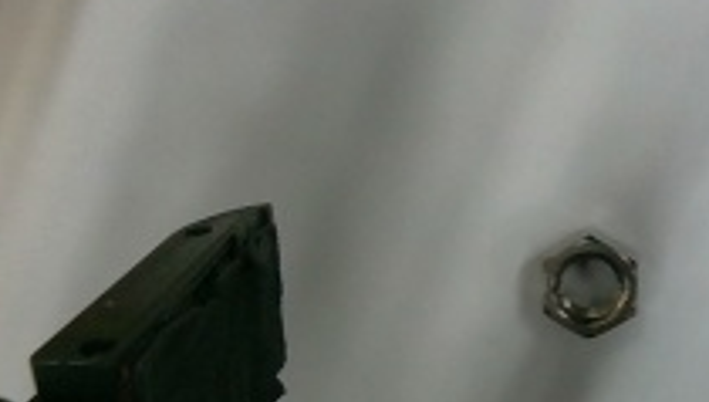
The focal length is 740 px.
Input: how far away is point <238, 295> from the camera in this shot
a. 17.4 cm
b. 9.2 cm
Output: b. 9.2 cm
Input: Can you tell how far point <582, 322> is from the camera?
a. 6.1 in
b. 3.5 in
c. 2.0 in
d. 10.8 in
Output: a. 6.1 in
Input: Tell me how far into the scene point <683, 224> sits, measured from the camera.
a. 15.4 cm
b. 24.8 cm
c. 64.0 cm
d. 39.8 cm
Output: a. 15.4 cm
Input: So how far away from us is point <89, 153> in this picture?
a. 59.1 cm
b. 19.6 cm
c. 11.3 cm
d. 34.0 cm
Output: b. 19.6 cm
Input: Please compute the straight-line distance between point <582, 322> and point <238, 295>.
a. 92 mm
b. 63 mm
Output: a. 92 mm
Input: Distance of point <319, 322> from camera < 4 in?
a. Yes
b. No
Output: b. No
